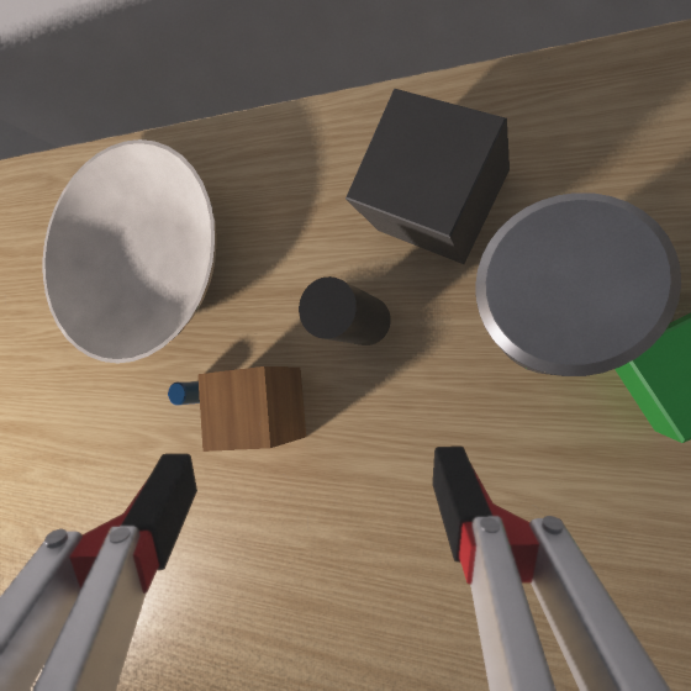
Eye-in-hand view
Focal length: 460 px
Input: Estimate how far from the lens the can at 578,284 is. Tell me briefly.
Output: 159 mm, roughly.
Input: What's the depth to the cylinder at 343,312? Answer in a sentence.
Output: The cylinder at 343,312 sits about 247 mm away.
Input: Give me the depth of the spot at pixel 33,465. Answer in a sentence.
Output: I'd estimate 423 mm.
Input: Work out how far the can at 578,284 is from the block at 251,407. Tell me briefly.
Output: 198 mm or so.
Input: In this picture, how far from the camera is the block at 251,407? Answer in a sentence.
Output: I'd say 286 mm.
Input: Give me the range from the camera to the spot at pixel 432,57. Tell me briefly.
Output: Estimated at 798 mm.
